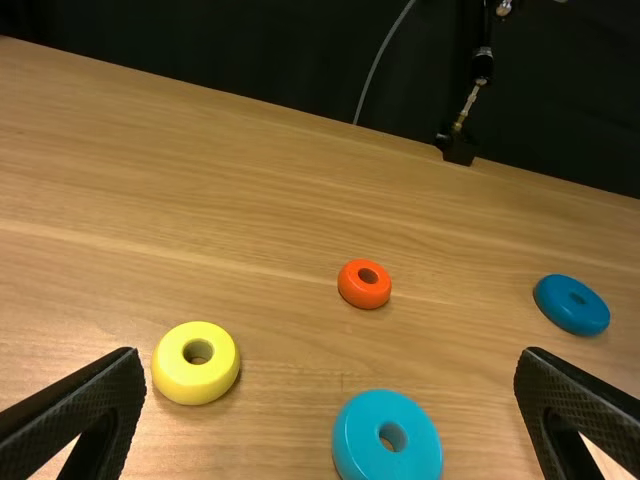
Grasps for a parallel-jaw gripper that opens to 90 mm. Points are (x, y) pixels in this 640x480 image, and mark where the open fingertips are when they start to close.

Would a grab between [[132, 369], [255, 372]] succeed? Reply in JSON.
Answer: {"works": true}

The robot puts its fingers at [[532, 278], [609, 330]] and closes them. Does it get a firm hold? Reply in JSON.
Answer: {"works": true}

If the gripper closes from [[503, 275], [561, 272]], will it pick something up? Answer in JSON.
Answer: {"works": false, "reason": "misses"}

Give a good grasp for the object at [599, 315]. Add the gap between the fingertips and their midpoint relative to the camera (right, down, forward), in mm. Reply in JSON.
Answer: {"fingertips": [[527, 278], [611, 341]], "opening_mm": 88, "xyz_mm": [235, 68, 374]}

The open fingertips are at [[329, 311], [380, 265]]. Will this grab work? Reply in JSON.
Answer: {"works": true}

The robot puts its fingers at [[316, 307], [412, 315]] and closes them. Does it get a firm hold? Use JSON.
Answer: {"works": false, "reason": "slips"}

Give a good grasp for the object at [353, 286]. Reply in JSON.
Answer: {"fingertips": [[325, 272], [399, 308]]}

